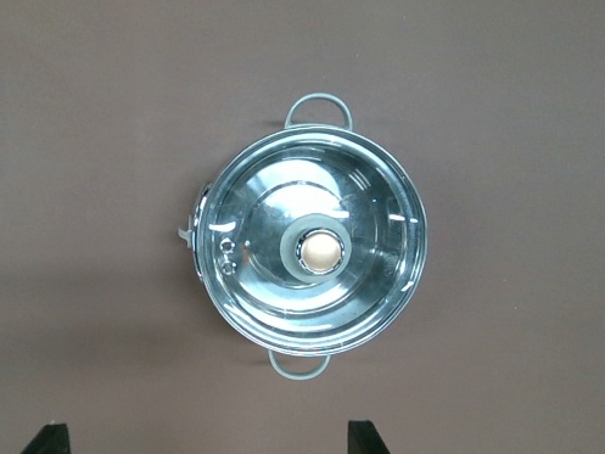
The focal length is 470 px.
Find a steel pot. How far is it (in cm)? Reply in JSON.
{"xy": [311, 250], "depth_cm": 43.7}
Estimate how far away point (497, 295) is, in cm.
63.2
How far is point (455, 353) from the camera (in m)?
0.643
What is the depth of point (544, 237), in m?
0.623
